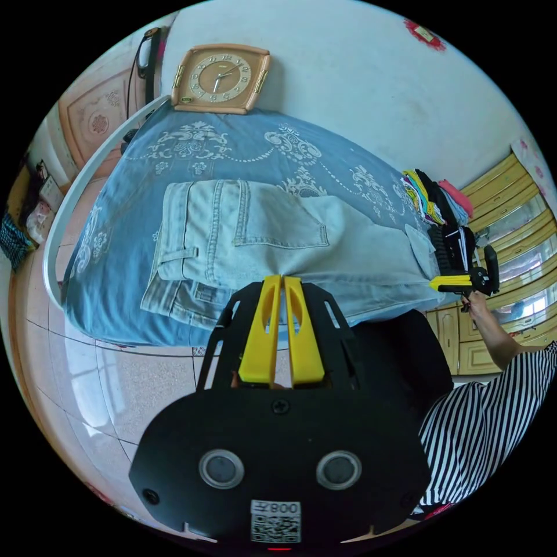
The depth of point (299, 151) is 58.9 cm.
The depth of point (399, 205) is 80.3 cm.
The depth of point (140, 277) is 28.1 cm.
The depth of point (397, 293) is 51.9 cm.
The depth of point (137, 241) is 29.4 cm.
The depth of point (170, 378) is 78.8 cm.
The distance between the lens and point (155, 343) is 28.5 cm.
